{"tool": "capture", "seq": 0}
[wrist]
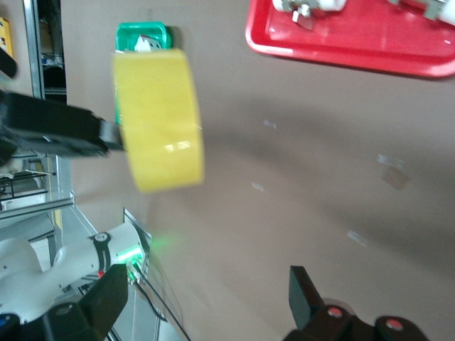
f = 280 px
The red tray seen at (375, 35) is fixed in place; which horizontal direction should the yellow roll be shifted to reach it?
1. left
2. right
2. right
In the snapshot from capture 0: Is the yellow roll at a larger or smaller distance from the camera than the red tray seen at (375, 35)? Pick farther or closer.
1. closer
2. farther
1. closer
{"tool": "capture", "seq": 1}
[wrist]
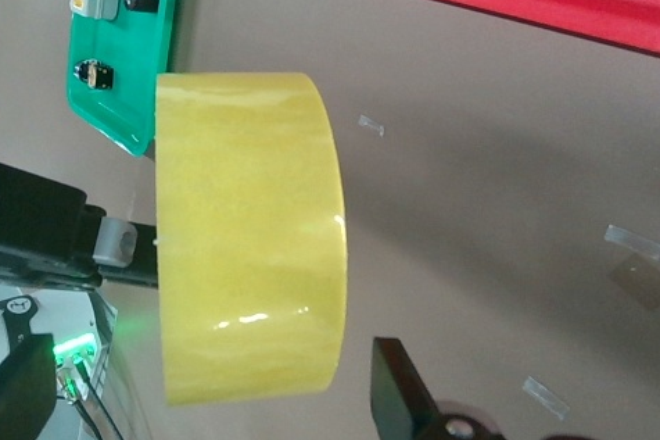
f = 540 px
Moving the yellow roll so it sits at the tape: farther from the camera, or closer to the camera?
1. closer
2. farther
2. farther
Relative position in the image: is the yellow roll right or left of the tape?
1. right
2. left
2. left
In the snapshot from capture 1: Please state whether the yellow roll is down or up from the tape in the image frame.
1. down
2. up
2. up
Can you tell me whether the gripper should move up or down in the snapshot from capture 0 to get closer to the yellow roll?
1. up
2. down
1. up
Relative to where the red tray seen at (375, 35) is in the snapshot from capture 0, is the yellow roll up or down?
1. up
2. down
2. down
